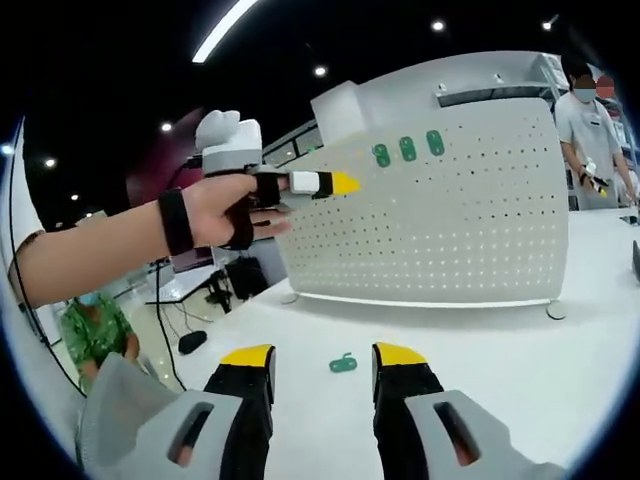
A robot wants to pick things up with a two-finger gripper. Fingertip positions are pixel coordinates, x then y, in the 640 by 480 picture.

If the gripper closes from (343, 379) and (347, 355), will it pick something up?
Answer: Yes

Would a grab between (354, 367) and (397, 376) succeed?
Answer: No

